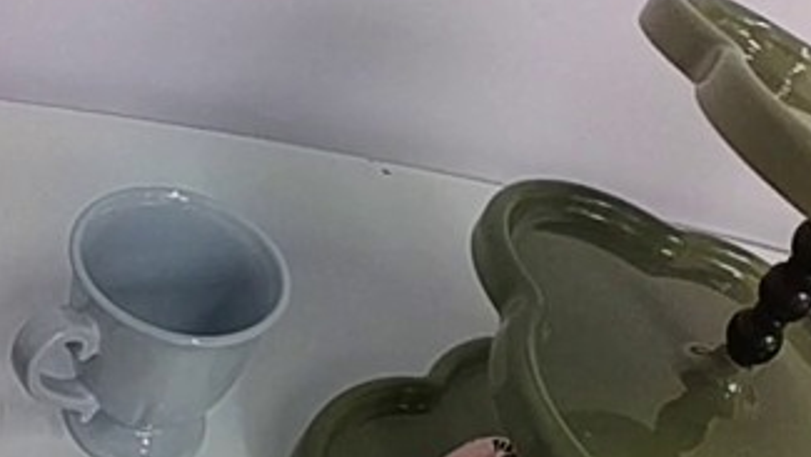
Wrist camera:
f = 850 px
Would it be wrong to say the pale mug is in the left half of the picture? no
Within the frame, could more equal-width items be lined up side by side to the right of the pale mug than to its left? yes
